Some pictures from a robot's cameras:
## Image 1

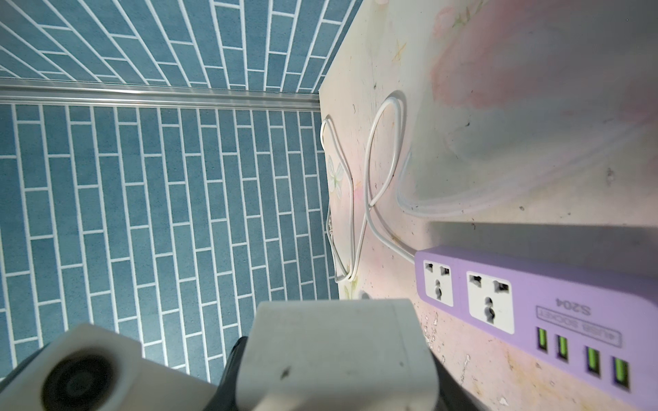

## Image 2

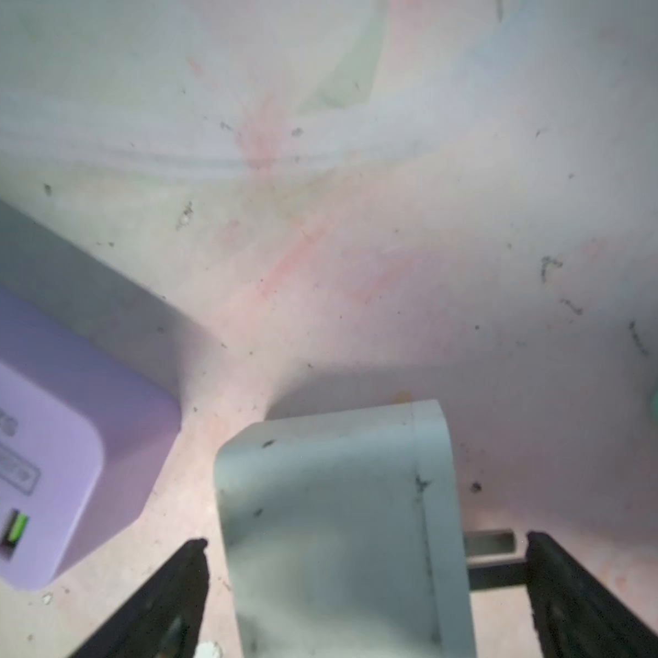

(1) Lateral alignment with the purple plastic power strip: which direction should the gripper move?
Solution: left
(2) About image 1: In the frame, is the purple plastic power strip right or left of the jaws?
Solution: right
